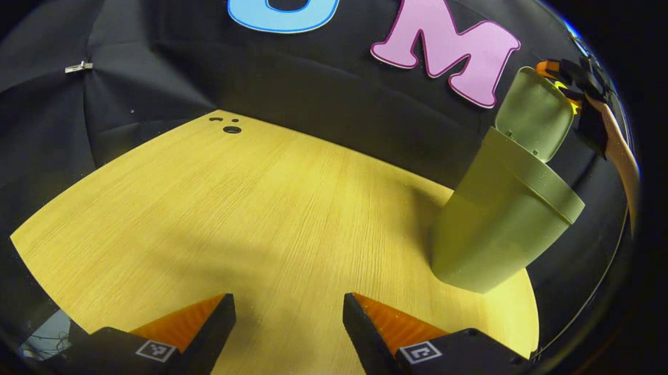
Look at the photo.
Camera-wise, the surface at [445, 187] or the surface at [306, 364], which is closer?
The surface at [306, 364].
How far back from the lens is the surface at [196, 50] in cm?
Roughly 47.3 cm.
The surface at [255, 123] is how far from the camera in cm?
Roughly 67.8 cm.
